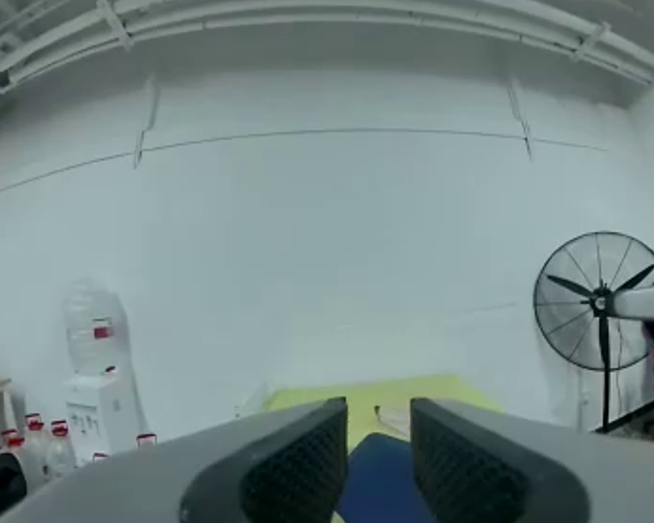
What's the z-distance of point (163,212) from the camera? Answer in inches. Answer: Roughly 65.5 in.
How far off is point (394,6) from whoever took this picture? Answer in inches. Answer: 47.9 in from the camera.
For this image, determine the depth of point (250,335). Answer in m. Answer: Roughly 1.558 m from the viewpoint.
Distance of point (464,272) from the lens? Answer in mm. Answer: The depth is 1477 mm.
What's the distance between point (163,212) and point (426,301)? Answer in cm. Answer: Around 162.4 cm.
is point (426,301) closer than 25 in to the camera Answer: No.
